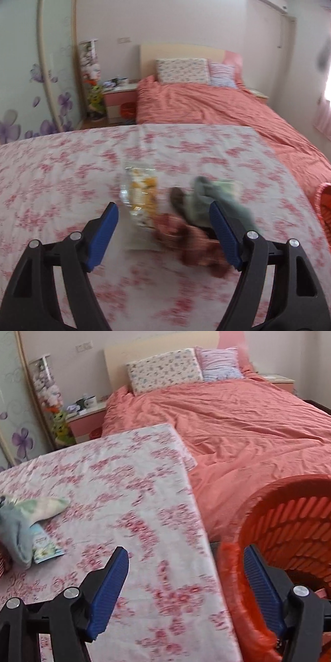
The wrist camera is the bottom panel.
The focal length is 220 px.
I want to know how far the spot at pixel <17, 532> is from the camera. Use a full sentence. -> The distance from the camera to the spot at pixel <17, 532> is 19.7 centimeters.
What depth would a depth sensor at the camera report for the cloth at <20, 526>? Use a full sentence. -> Judging by eye, the cloth at <20, 526> is 20.5 centimeters from the camera.
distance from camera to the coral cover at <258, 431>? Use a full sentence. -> Judging by eye, the coral cover at <258, 431> is 91.6 centimeters from the camera.
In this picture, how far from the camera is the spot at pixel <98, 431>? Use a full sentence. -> In camera coordinates, the spot at pixel <98, 431> has a depth of 185.3 centimeters.
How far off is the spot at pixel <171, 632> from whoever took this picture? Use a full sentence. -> The camera's distance to the spot at pixel <171, 632> comes out to 14.2 centimeters.
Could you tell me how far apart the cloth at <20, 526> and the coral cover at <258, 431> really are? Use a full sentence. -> Taking depth into account, the cloth at <20, 526> and the coral cover at <258, 431> are 98.9 centimeters apart.
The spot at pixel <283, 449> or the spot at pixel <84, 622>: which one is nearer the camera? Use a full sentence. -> In the comparison between the spot at pixel <283, 449> and the spot at pixel <84, 622>, the closer to the camera is the spot at pixel <84, 622>.
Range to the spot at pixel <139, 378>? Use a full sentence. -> From the lens, the spot at pixel <139, 378> is about 173.1 centimeters away.
